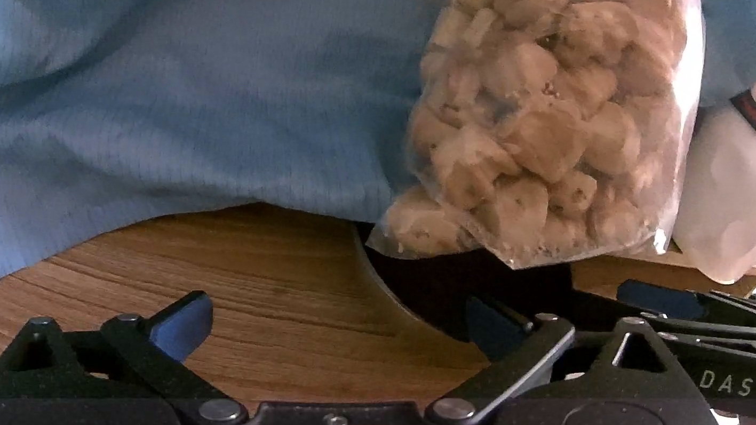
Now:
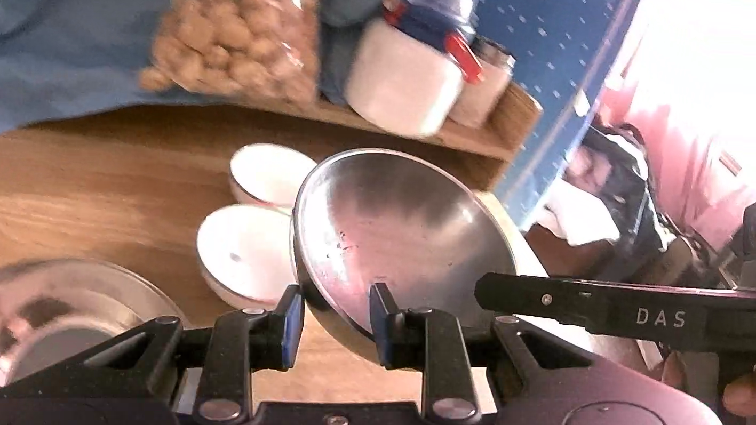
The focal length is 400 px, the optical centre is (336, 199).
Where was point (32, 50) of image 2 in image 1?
[109, 106]
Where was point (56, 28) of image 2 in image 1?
[159, 58]
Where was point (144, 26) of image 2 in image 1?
[347, 64]
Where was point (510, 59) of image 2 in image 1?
out of view
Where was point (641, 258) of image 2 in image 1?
out of view
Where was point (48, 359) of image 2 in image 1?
out of view
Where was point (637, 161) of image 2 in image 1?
out of view
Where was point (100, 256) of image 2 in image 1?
out of view
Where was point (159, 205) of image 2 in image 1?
out of view
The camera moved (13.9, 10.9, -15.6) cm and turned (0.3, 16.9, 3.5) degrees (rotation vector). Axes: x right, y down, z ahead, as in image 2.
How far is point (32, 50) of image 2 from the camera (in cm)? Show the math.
Same point in image 1: (109, 106)
Lens distortion: too large to triangulate
Depth ≈ 28.8 cm
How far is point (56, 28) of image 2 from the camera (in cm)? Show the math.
Same point in image 1: (159, 58)
Lens distortion: too large to triangulate
Depth ≈ 30.5 cm
